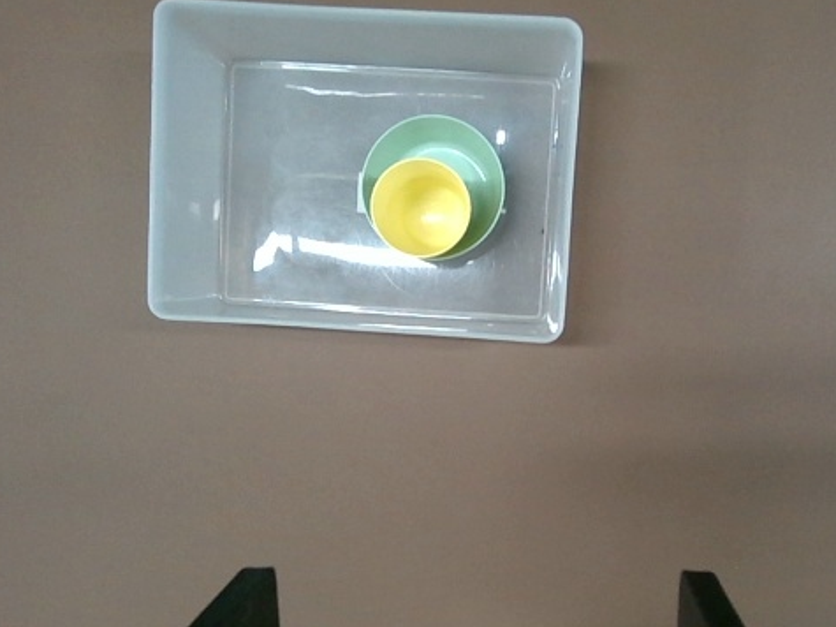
Measured along the approach axis, the fingertips are short of the yellow cup by 37.9 cm.
The sideways and vertical offset from the gripper's axis to the yellow cup is 6.9 cm to the left and 15.1 cm up.
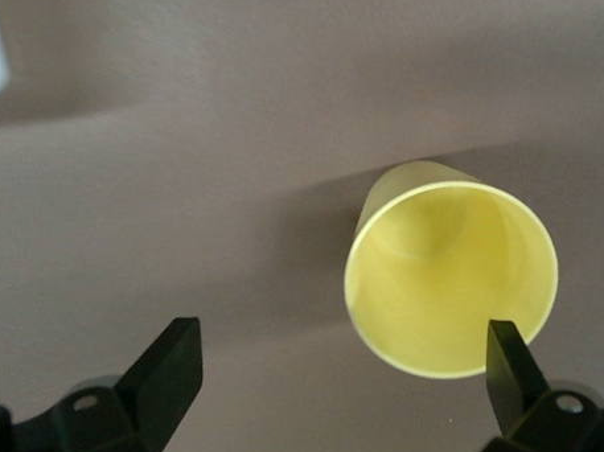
Measured along the approach axis, the fingertips are short of the yellow cup by 9.0 cm.
The sideways and vertical offset from the gripper's axis to the yellow cup is 4.6 cm to the right and 0.7 cm up.
